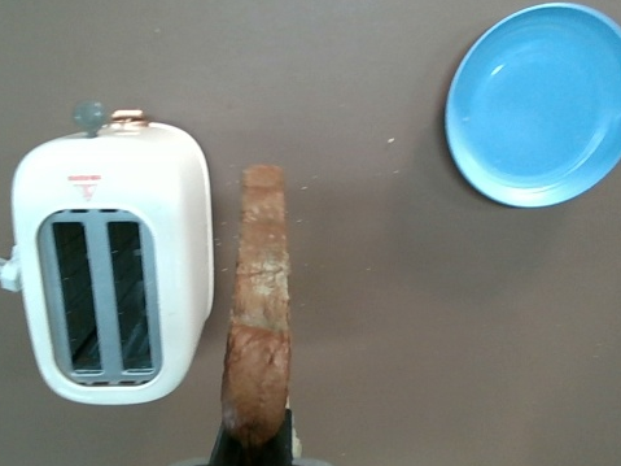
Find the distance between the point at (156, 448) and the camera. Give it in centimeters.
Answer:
About 60.7 cm.
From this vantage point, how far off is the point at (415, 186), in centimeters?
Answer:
I'd say 55.0 cm.
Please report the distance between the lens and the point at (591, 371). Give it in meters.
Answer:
Approximately 0.630 m.
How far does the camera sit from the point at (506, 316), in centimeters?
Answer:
Depth: 60.0 cm.
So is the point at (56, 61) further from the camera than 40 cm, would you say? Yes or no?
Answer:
Yes.
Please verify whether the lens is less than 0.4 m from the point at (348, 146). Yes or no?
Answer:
No.
